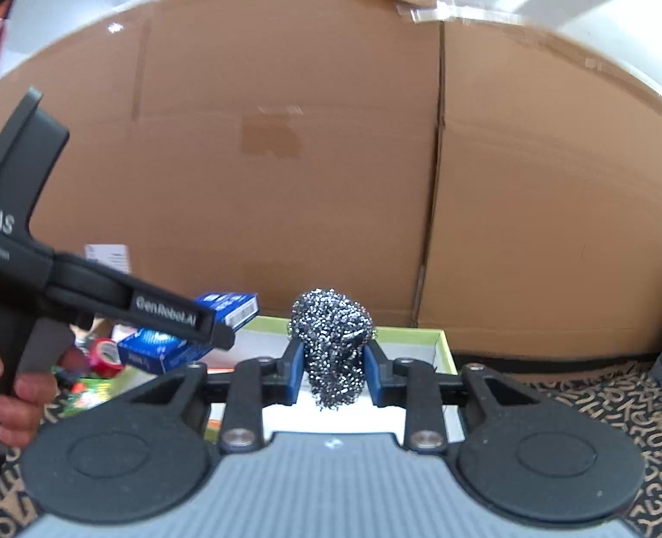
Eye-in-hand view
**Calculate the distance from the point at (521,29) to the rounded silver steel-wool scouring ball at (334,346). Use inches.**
15.7

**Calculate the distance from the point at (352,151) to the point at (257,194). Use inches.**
4.3

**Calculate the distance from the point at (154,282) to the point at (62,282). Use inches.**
11.7

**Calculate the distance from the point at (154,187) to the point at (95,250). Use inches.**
5.4

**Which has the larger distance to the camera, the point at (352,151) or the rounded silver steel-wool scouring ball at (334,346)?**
point at (352,151)

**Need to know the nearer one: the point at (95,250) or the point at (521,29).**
point at (521,29)

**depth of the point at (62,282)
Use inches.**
3.4

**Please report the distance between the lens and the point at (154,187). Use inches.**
12.5

